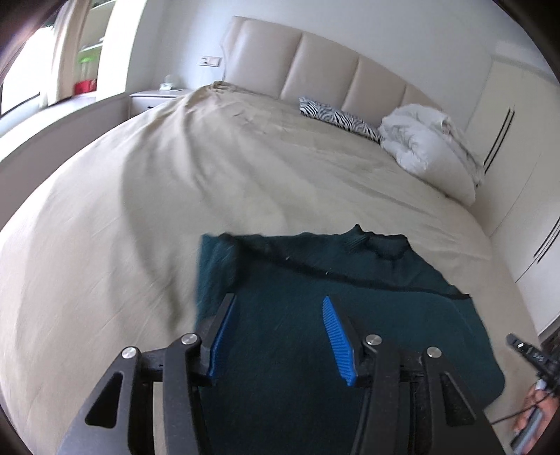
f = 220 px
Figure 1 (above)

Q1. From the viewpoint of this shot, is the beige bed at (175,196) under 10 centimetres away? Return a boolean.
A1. false

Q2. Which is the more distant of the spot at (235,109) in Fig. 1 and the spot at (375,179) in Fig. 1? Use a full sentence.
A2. Between the spot at (375,179) in Fig. 1 and the spot at (235,109) in Fig. 1, the one that lies farther from the camera is the spot at (235,109) in Fig. 1.

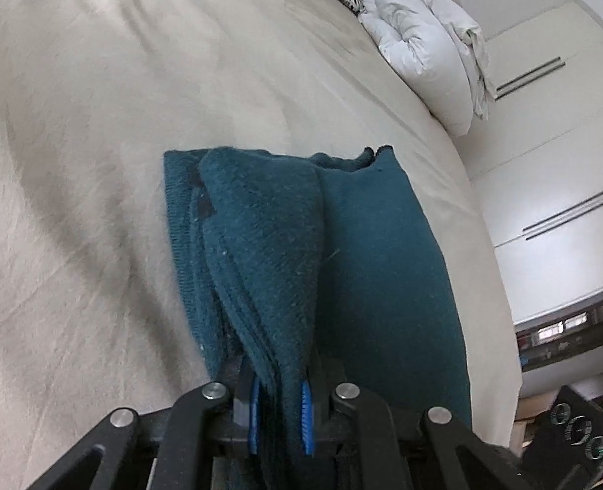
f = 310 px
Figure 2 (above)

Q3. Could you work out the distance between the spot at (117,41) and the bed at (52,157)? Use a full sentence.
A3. The distance from the spot at (117,41) to the bed at (52,157) is 8.7 centimetres.

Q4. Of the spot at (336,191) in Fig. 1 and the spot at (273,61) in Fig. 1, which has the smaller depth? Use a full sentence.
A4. Between the spot at (336,191) in Fig. 1 and the spot at (273,61) in Fig. 1, the one more in the foreground is the spot at (336,191) in Fig. 1.

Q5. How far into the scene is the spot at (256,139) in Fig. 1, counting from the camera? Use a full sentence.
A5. The camera is separated from the spot at (256,139) in Fig. 1 by 45.8 centimetres.

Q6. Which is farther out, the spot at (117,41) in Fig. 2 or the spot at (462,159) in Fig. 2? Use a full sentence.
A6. Comparing the spot at (462,159) in Fig. 2 and the spot at (117,41) in Fig. 2, the more distant object is the spot at (462,159) in Fig. 2.

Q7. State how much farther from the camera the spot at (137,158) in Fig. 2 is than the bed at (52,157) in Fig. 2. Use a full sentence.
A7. The distance from the camera to the spot at (137,158) in Fig. 2 exceeds that to the bed at (52,157) in Fig. 2 by 2.8 centimetres.

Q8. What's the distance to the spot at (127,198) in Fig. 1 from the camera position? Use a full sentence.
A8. The range from the camera to the spot at (127,198) in Fig. 1 is 20.6 centimetres.

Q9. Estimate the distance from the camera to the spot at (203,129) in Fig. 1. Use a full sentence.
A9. From where the picture was taken, the spot at (203,129) in Fig. 1 is about 41.7 centimetres away.

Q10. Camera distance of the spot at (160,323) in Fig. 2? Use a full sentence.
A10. The spot at (160,323) in Fig. 2 has a depth from the camera of 8.9 centimetres.

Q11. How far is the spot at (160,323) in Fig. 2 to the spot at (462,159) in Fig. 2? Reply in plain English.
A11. Straight-line distance, the spot at (160,323) in Fig. 2 to the spot at (462,159) in Fig. 2: 199.7 centimetres.

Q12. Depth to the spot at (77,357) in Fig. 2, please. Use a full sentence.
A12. Looking through the camera, the spot at (77,357) in Fig. 2 is about 6.4 centimetres away.

